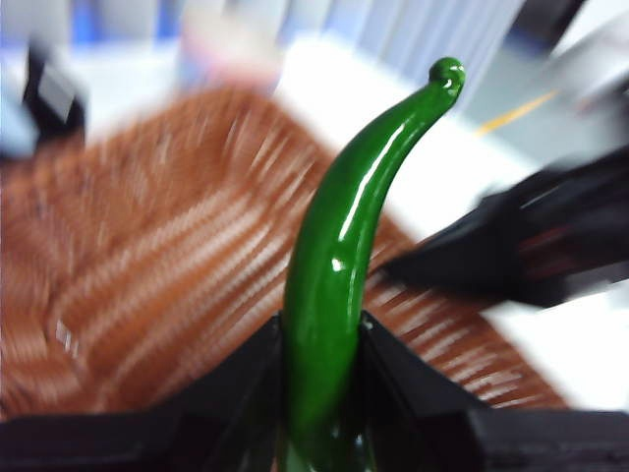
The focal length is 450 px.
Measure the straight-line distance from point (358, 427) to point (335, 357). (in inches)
I get 0.8 inches.
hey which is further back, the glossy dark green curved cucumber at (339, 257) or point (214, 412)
The glossy dark green curved cucumber at (339, 257) is the farther one.
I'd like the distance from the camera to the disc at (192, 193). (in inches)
I don't see a disc.
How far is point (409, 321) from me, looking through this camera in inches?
It's roughly 11.4 inches from the lens.
